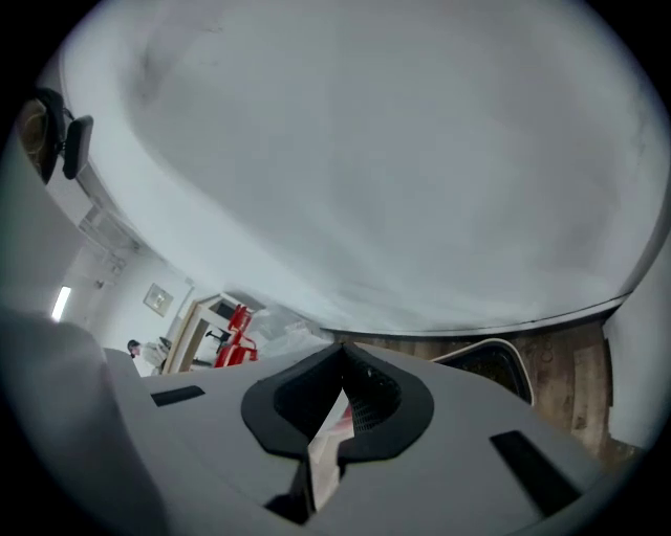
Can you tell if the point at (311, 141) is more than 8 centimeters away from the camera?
yes
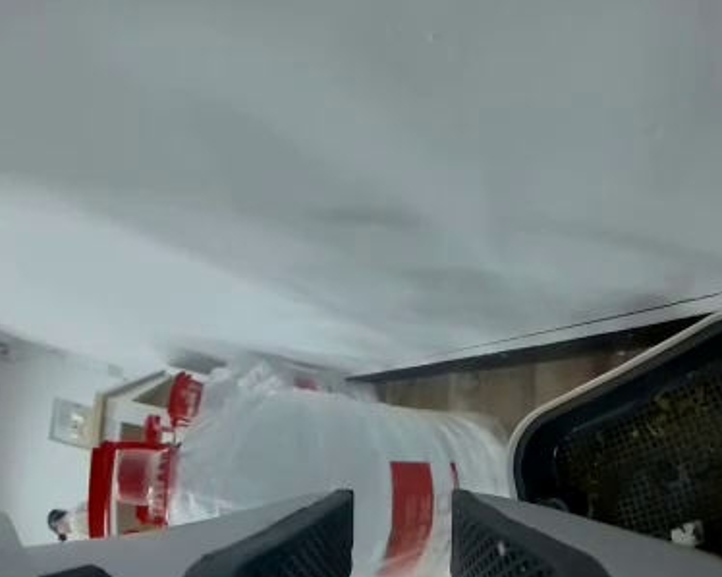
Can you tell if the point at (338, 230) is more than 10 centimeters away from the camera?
yes
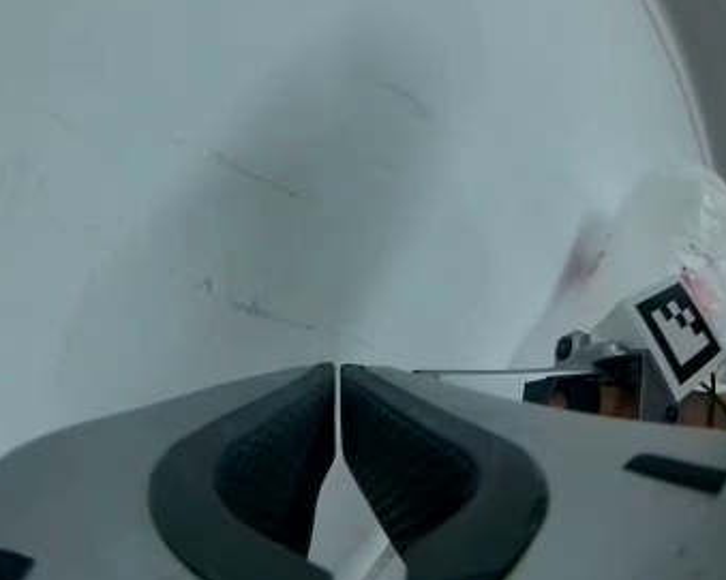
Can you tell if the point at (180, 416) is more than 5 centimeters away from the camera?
yes
